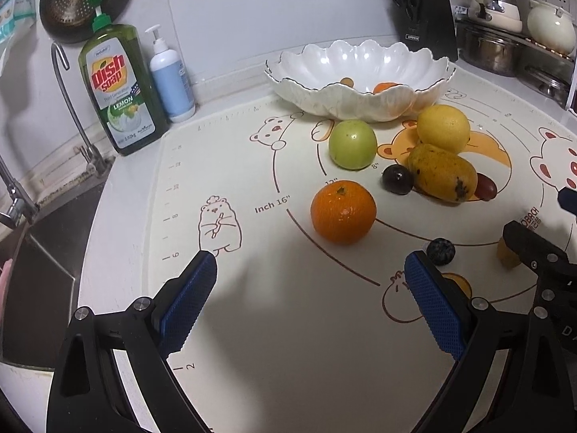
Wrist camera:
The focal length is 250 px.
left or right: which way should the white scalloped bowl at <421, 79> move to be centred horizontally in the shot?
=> Left.
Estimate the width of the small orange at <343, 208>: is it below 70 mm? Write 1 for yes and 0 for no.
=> 1
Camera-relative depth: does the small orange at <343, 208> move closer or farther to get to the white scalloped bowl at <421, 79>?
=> Farther.
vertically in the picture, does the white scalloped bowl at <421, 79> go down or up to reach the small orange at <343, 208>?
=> Down.
